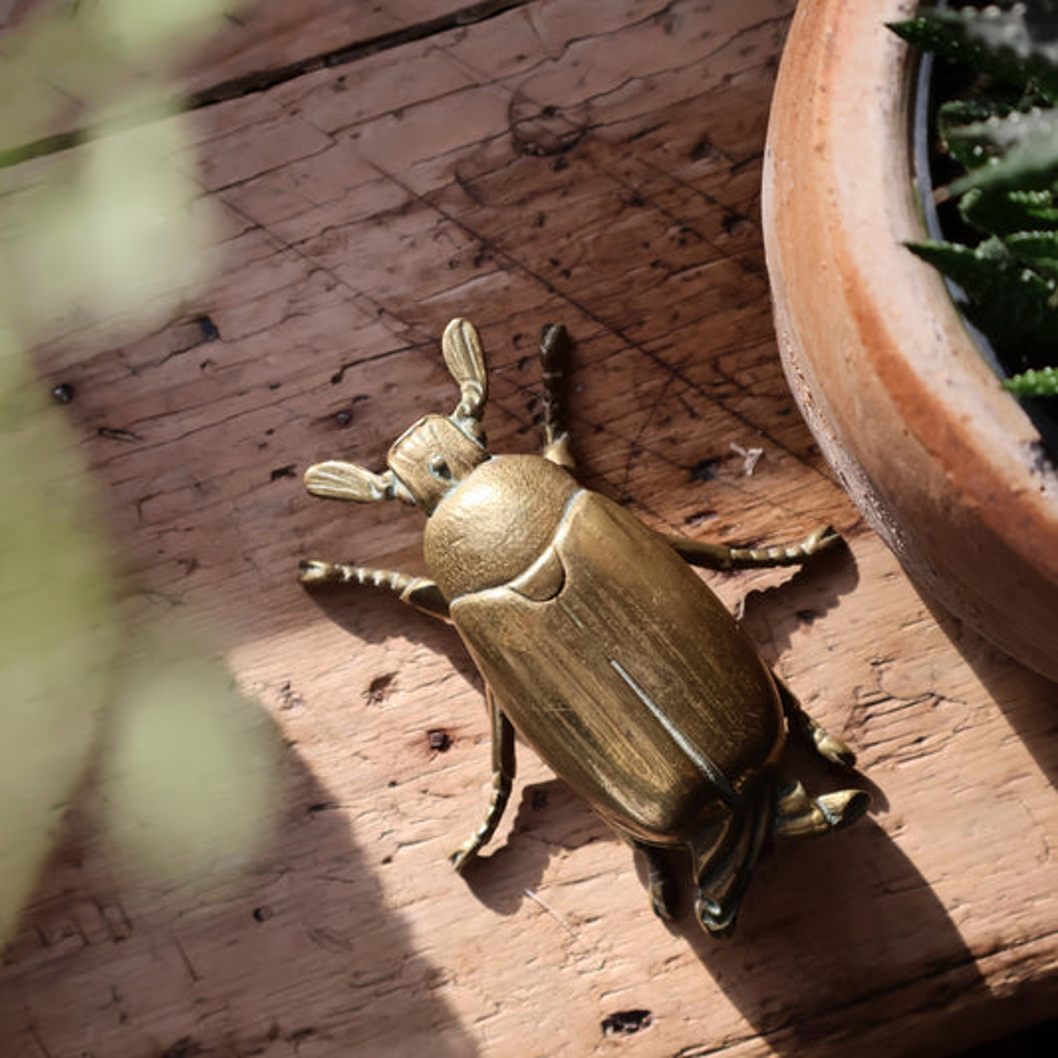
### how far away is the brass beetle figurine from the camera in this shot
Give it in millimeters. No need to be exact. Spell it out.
Two hundred seventy-five millimetres.

